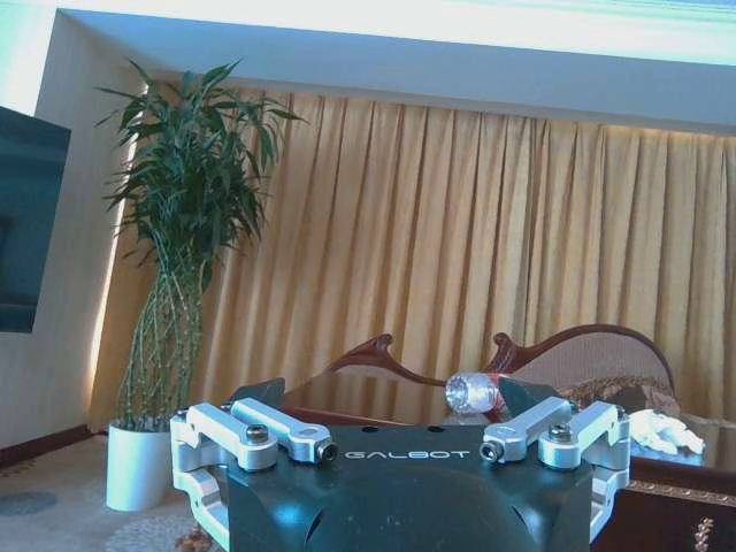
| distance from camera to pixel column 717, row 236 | 266.3 centimetres. |
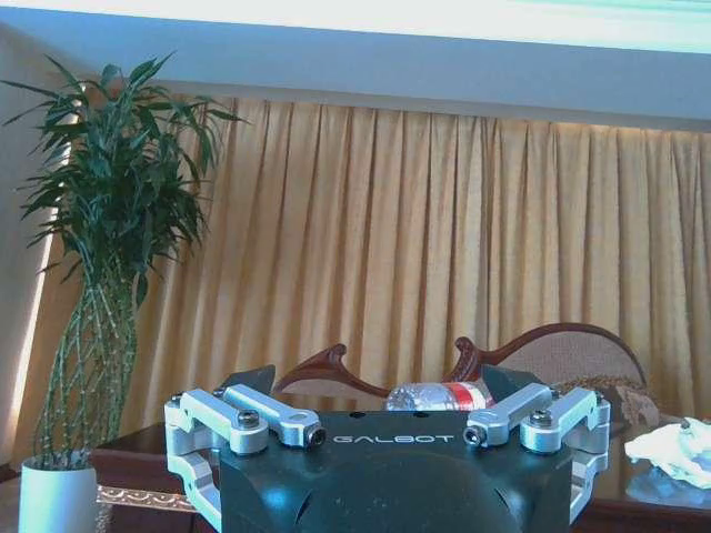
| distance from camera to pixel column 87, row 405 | 190.0 centimetres. |
